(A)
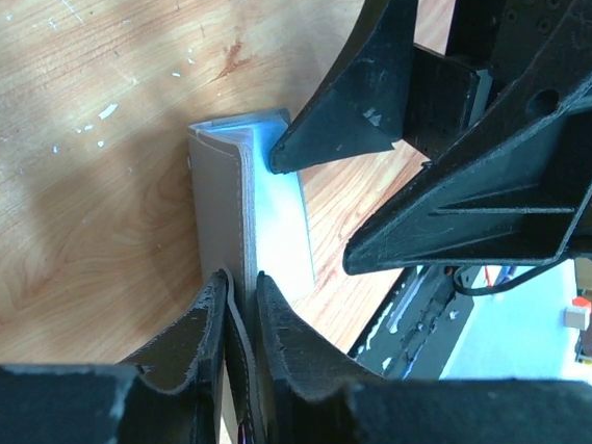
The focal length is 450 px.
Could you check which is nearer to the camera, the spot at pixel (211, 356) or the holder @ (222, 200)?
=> spot at pixel (211, 356)
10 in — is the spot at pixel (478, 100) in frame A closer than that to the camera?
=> yes
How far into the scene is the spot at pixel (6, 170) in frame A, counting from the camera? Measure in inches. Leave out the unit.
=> 5.7
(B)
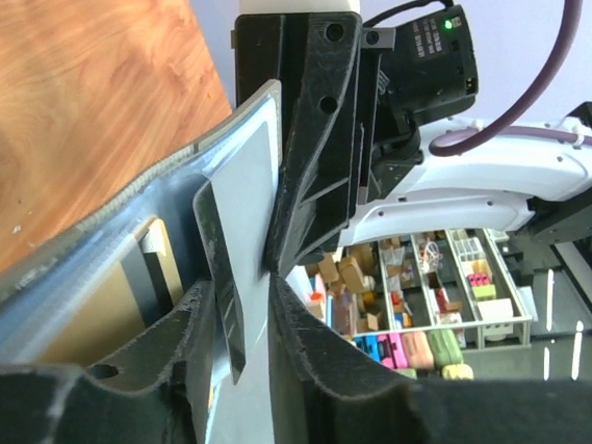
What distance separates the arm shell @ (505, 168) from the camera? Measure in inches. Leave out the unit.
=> 15.7
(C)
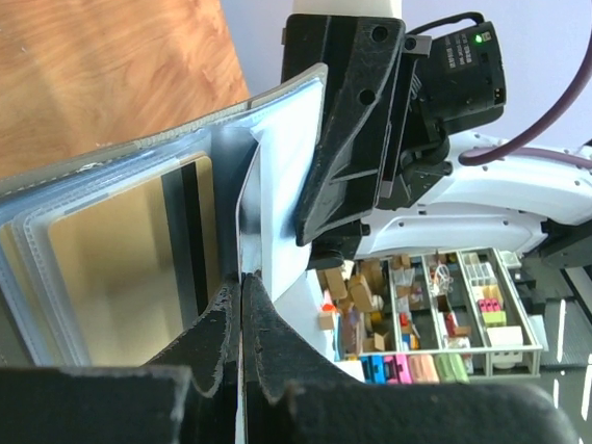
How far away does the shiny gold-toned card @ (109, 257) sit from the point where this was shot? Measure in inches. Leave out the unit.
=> 4.7
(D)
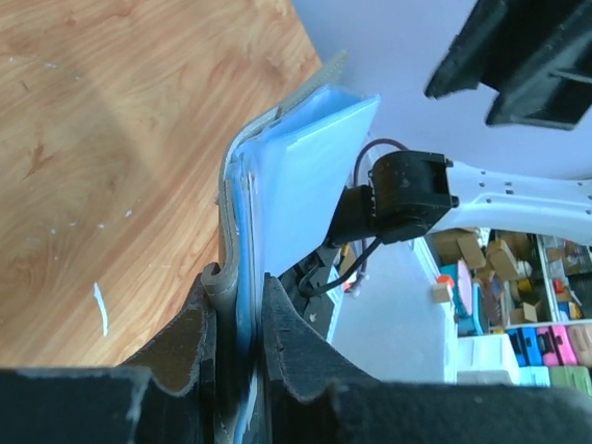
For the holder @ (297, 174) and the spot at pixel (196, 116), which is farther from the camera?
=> spot at pixel (196, 116)
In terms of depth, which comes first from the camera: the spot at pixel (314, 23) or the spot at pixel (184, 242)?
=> spot at pixel (184, 242)
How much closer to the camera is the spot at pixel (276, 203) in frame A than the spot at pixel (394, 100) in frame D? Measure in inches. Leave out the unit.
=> 21.0
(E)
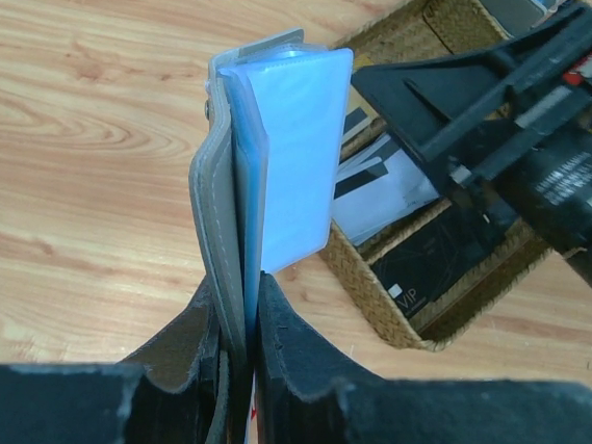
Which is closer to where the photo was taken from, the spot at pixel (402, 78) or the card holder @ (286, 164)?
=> card holder @ (286, 164)
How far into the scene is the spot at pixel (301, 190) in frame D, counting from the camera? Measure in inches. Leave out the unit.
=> 7.0
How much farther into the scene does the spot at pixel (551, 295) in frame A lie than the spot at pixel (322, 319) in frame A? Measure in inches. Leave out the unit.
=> 18.0
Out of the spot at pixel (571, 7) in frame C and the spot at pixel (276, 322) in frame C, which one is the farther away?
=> spot at pixel (571, 7) in frame C
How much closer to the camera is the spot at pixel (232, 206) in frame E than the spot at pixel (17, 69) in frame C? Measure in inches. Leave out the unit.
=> 5.9
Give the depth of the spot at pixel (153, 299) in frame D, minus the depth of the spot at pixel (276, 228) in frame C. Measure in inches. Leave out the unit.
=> 5.2
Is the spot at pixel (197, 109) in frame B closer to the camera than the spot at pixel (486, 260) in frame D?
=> yes
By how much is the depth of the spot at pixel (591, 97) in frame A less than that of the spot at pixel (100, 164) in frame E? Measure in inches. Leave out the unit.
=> 9.5
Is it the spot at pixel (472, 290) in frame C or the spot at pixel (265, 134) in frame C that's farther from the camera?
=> spot at pixel (472, 290) in frame C
